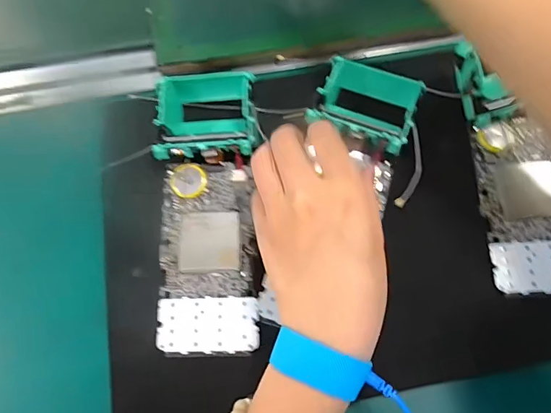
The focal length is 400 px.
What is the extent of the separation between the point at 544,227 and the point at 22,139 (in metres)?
1.25

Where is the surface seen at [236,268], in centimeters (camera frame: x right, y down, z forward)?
(-2.6, 4.2, 27.1)

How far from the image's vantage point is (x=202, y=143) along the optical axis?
0.28 metres

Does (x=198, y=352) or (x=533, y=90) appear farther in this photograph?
(x=198, y=352)

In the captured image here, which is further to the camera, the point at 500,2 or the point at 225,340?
the point at 225,340

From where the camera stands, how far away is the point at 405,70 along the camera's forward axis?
330 mm

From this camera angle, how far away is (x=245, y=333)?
26.2 centimetres

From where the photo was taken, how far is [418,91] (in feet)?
0.91

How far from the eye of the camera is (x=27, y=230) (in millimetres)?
1181

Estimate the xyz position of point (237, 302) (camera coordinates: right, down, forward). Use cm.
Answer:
(-2.5, 6.4, 26.8)

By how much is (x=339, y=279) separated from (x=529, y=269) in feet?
0.52

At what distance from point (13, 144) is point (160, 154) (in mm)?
1073

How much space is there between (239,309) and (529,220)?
8.38 inches

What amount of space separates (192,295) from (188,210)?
0.192 ft

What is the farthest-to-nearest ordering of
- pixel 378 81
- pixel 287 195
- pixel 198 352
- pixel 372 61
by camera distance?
pixel 372 61 > pixel 378 81 > pixel 198 352 > pixel 287 195

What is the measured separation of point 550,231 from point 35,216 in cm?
127.3

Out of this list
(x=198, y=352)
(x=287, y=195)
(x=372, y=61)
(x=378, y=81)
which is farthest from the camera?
(x=372, y=61)

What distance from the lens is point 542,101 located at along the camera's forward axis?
8.48 inches

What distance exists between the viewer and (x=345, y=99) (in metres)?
0.32

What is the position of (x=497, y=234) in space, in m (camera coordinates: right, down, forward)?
(0.157, 0.020, 0.278)

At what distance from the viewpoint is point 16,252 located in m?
1.16

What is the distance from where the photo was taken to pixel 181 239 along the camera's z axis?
0.28 meters

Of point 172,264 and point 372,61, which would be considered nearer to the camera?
point 172,264
